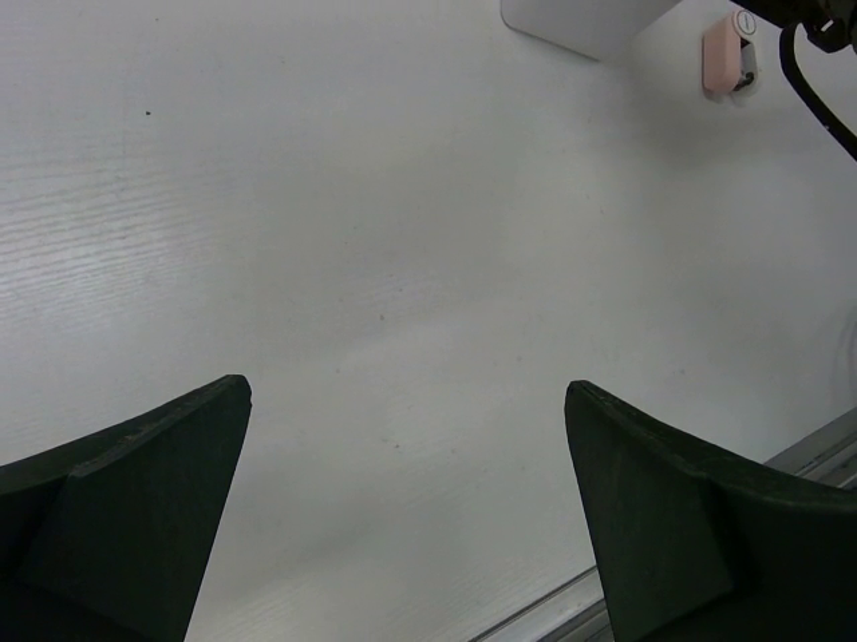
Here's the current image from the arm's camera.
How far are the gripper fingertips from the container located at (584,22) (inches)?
~12.4 in

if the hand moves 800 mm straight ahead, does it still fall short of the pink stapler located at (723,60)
No

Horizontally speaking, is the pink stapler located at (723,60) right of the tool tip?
Yes

